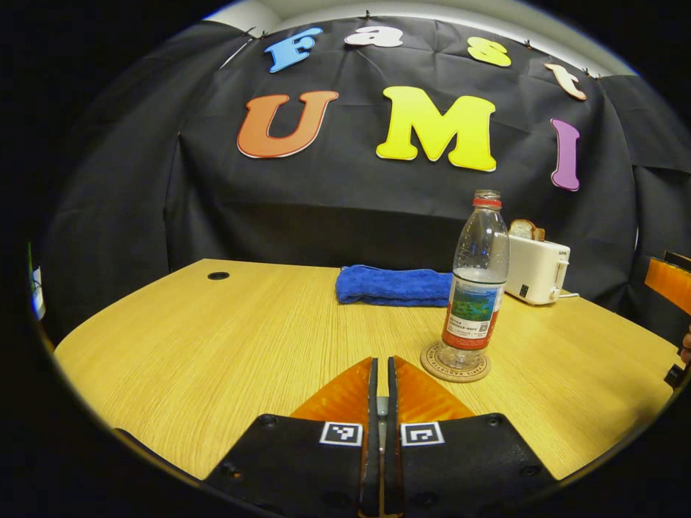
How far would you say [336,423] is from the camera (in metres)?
0.068

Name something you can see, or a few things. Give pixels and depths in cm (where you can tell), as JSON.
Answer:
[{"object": "round coaster", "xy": [457, 374], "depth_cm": 20.3}, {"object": "clear water bottle", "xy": [477, 290]}, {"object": "white toaster", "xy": [538, 269], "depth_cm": 36.2}, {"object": "wooden table", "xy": [212, 341], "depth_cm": 25.0}, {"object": "folded blue towel", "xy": [392, 285], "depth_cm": 42.9}]

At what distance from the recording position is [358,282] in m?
0.439

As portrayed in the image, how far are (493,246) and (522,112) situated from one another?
74.9cm

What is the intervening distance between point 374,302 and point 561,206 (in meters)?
0.678

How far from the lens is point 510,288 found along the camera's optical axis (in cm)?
44.0

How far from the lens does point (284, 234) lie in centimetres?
62.7

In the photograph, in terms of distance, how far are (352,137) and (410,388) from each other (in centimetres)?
65.8

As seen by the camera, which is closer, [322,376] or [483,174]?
[322,376]

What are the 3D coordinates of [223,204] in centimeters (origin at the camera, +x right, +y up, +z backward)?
(-36.9, 18.3, -61.7)

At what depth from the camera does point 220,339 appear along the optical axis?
0.851ft

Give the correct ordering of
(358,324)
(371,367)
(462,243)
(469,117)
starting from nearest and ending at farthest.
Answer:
(371,367) < (462,243) < (358,324) < (469,117)

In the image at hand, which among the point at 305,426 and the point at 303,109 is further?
the point at 303,109

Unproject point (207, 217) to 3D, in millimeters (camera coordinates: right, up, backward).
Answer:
(-434, 143, -631)

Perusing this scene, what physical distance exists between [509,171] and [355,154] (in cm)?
44.6

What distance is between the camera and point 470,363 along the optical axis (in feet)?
0.689

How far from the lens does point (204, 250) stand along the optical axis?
649 millimetres

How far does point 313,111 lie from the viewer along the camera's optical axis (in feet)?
1.897
